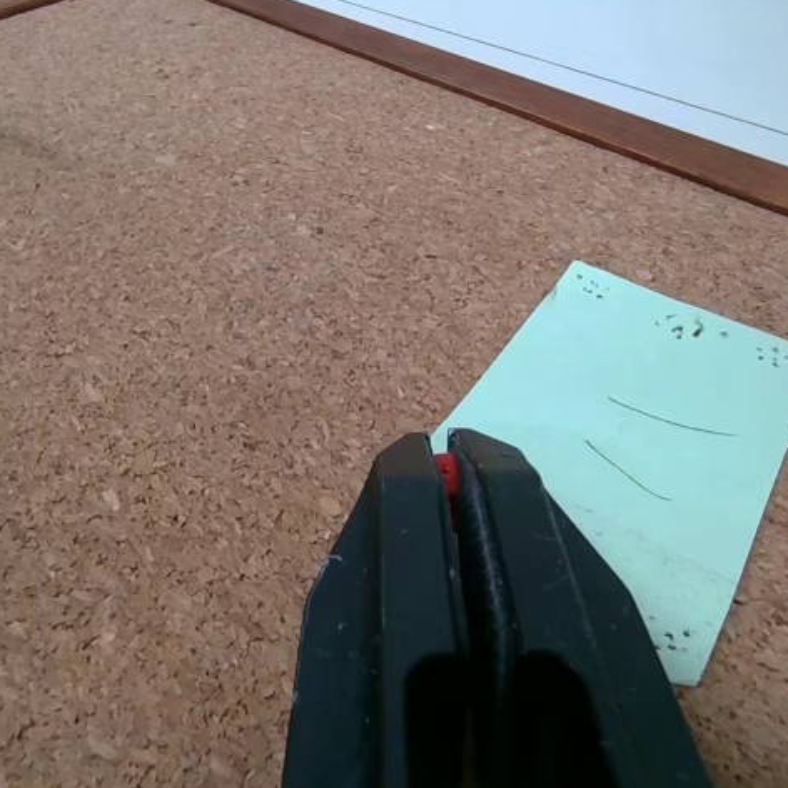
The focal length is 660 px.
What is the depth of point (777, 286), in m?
0.135
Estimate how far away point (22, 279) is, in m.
0.145
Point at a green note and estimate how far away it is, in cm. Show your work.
Pixel: (651, 406)
Opposite edges: (458, 407), (759, 522)
Size in the image = √((759 - 458)² + (522 - 407)²) = 322 px
True size ≈ 5.1 cm
Depth = focal length · true size / size in the image = 660 · 5.1 / 322 = 10.5 cm
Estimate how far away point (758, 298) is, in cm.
13.3
